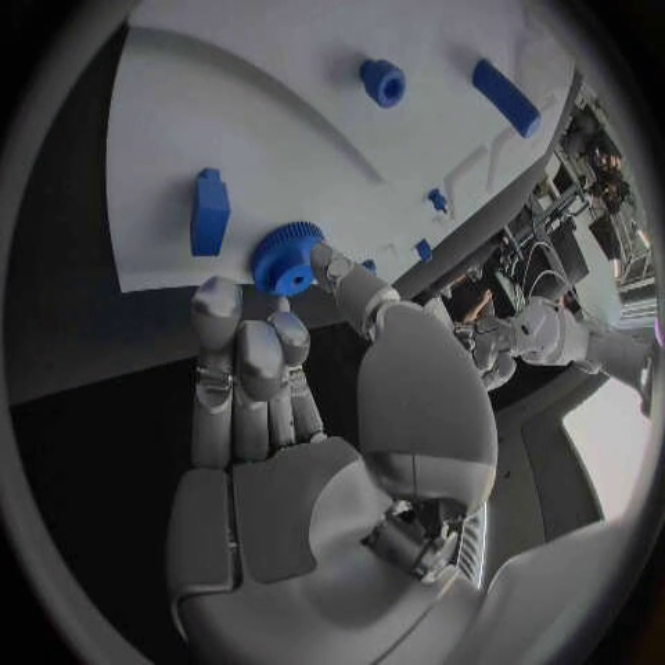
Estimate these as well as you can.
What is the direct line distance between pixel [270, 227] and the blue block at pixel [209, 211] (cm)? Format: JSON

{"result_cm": 6.2}

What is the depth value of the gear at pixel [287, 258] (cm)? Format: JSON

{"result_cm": 11.9}

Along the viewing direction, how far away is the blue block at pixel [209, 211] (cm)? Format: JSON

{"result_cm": 5.4}

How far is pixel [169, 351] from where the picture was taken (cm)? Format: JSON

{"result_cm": 17.2}

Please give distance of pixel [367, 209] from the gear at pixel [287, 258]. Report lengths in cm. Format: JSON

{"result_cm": 7.5}

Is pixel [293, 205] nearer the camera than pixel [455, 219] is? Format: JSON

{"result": true}

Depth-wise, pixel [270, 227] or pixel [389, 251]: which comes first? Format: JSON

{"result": "pixel [270, 227]"}

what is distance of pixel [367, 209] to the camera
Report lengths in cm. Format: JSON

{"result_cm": 13.9}

